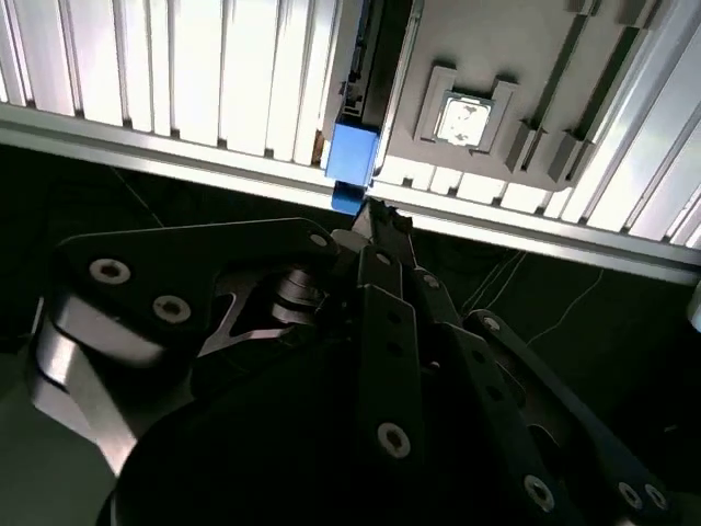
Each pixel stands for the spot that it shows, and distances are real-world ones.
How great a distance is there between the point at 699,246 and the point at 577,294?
1180mm

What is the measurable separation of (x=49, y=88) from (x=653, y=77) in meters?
0.466

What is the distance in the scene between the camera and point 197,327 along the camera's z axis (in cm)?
7.1

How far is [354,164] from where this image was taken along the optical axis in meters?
0.200

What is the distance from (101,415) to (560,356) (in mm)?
1788

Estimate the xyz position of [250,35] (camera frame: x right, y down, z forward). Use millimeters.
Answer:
(-73, -166, 317)

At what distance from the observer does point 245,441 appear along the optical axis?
0.206 ft

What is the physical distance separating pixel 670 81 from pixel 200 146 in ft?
1.202

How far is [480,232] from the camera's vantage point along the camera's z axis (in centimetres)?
39.2

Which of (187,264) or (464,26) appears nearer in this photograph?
(187,264)

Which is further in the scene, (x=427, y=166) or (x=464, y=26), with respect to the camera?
(x=427, y=166)

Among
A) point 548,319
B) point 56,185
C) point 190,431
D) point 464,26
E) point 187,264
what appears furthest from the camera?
point 548,319

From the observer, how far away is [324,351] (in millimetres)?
86

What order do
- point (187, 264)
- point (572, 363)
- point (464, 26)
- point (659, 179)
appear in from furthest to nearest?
point (572, 363) > point (659, 179) > point (464, 26) > point (187, 264)

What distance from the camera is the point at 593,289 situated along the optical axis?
144.9 cm

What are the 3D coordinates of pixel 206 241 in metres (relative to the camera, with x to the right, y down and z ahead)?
(-0.030, -0.004, 0.091)

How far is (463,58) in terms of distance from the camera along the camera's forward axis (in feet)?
1.014

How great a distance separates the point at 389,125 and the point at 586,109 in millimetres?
207

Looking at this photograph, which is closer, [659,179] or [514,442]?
[514,442]

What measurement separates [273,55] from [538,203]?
25.0 centimetres

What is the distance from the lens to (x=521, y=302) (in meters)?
1.482

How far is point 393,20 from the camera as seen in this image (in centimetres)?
17.1

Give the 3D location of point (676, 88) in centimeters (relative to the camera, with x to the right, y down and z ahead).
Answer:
(24.2, -12.8, 31.7)
